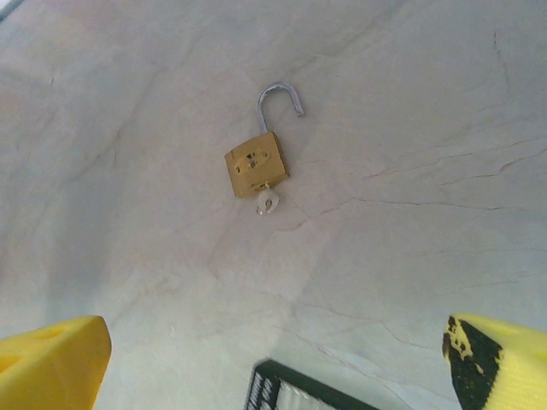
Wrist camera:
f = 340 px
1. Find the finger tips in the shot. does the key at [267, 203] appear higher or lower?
higher
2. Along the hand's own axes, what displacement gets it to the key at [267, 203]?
left 0.4 centimeters, down 4.7 centimeters, forward 17.9 centimeters
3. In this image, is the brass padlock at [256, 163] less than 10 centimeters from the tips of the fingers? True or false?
false
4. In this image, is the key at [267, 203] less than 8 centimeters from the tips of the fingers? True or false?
false
